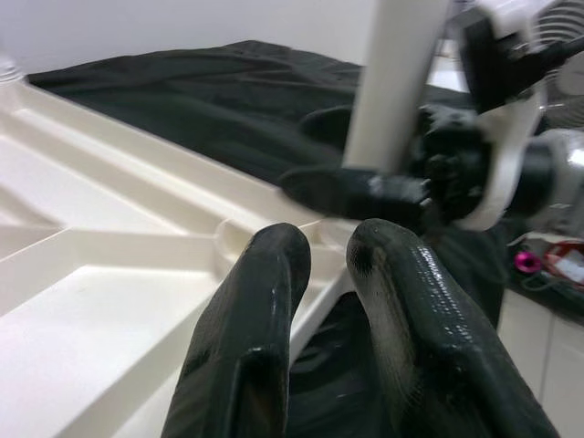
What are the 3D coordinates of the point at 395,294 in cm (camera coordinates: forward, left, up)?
(6.7, -1.8, -1.4)

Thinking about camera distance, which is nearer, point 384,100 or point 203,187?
point 384,100

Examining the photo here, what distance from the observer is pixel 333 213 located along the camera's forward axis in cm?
19.0

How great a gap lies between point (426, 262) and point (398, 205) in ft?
0.377

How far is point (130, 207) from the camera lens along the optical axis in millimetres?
285

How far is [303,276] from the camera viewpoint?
0.091 metres

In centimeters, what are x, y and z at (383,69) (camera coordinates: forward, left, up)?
(18.8, -4.4, 7.6)

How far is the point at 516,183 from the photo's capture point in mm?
193

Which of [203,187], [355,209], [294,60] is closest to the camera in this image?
[355,209]

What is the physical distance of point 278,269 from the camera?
73 millimetres

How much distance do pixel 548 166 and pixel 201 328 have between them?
203 millimetres

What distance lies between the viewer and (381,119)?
200 millimetres

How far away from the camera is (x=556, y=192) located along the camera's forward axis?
0.646 ft

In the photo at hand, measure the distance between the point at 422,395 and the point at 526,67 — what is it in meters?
0.154

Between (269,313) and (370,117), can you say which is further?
(370,117)

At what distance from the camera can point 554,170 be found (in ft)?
0.638

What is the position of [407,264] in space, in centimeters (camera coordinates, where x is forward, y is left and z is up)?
(7.0, -2.1, -0.8)

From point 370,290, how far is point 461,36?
0.135m

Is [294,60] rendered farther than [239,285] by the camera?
Yes

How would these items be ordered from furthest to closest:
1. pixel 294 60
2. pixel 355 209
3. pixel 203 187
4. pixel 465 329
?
pixel 294 60, pixel 203 187, pixel 355 209, pixel 465 329

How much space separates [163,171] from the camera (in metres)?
0.301

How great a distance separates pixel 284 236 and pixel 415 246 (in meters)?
0.030
